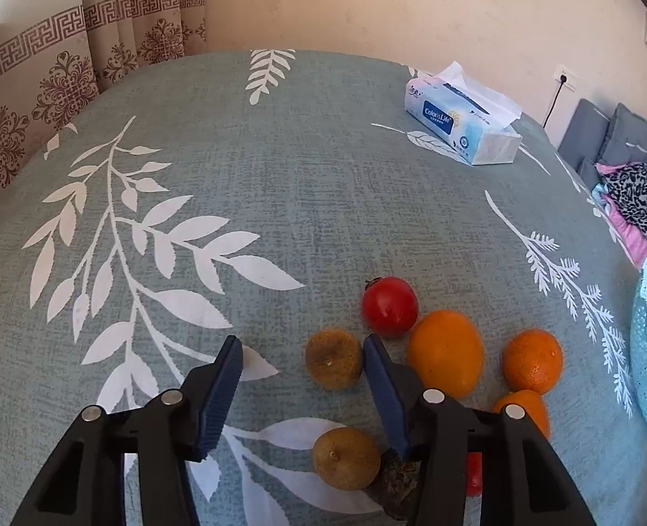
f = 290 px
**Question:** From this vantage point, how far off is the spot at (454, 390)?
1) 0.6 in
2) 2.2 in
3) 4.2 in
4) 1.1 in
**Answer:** 3) 4.2 in

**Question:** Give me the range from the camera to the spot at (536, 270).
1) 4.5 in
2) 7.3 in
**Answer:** 2) 7.3 in

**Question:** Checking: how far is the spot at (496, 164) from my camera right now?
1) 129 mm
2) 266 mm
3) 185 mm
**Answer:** 2) 266 mm

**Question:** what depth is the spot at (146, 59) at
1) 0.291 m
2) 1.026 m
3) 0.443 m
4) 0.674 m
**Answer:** 3) 0.443 m

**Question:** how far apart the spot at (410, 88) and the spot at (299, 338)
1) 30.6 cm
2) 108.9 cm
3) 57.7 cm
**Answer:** 1) 30.6 cm

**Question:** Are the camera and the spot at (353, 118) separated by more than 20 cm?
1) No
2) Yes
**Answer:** 2) Yes

